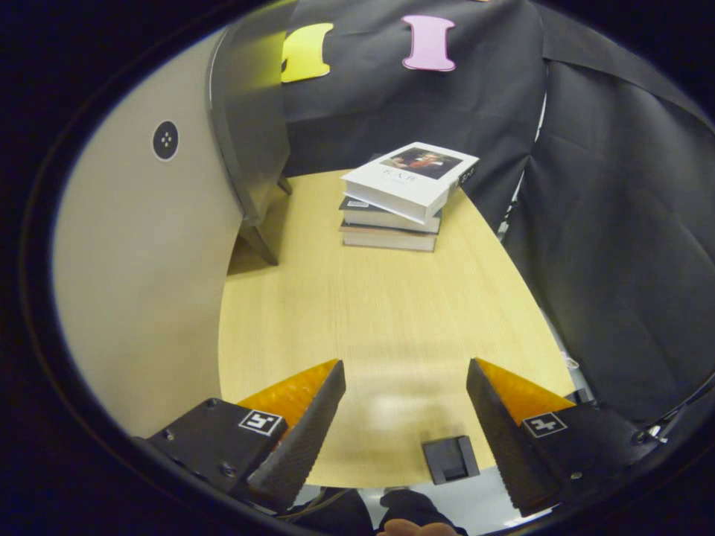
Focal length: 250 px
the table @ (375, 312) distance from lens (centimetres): 36
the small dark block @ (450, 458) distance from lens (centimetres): 19
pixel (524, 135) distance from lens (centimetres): 61
